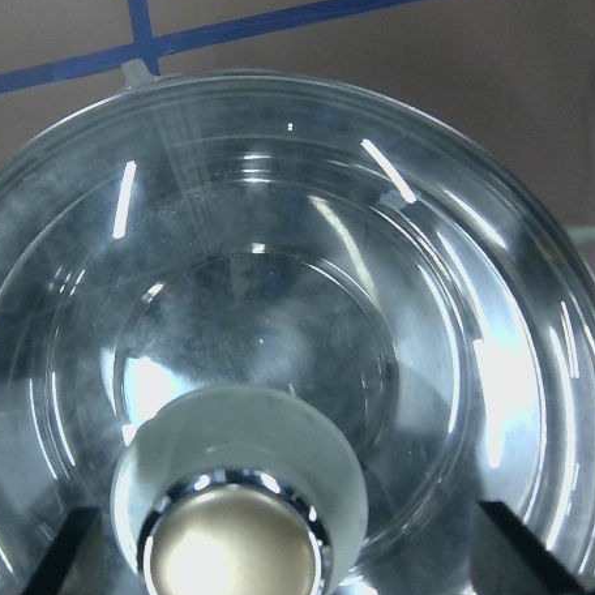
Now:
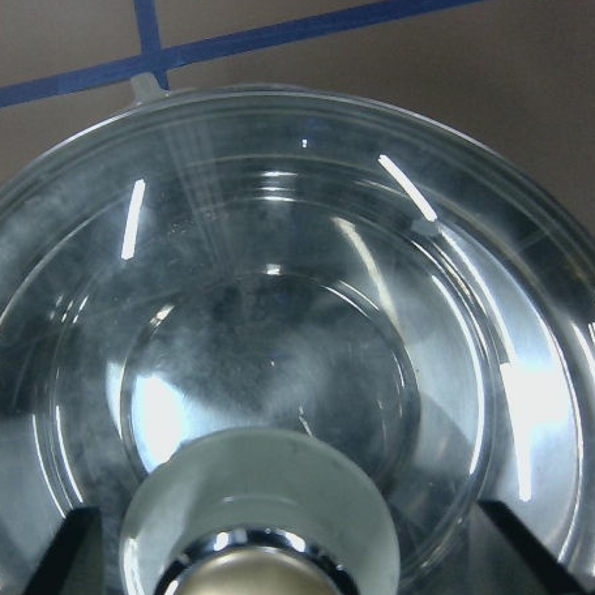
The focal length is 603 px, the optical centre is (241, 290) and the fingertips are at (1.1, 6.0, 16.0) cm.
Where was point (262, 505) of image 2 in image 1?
[240, 453]
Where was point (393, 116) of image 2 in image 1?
[365, 99]
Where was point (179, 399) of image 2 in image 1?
[171, 374]
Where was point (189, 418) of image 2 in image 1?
[179, 389]
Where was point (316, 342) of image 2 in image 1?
[299, 317]
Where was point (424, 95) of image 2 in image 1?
[405, 83]
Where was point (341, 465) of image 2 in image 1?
[313, 418]
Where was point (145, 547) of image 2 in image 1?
[133, 495]
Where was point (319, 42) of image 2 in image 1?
[303, 31]
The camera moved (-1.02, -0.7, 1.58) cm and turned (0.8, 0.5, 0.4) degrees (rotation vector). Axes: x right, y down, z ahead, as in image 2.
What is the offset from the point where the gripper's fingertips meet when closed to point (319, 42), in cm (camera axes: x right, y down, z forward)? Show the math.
Match in image 1: (303, 31)
Lens distortion: small
With the camera's turn undone = (303, 31) rotated by (-0.8, -0.5, -0.4) degrees = (296, 41)
Parallax in x = 296 - 319 = -23 px
Pixels from centre = 296 - 241 = 55 px
Depth = (focal length * move right - pixels from centre * move ahead) / parallax = (603 * (-1.02) - 55 * 1.58) / (-23) = (-615.06 - 86.9) / (-23) = -701.96 / (-23) = 30.5 cm
Right of the camera = (x - centre x) * depth / focal length = (319 - 241) * 30.5 / 603 = 3.9 cm
Down from the camera = (y - centre y) * depth / focal length = (42 - 290) * 30.5 / 603 = -12.5 cm
From the fingertips = (right, down, depth) - fingertips = (3.9, -12.5, 30.5) - (1.1, 6.0, 16.0) = (2.8, -18.5, 14.5) cm
Between the fingers? no
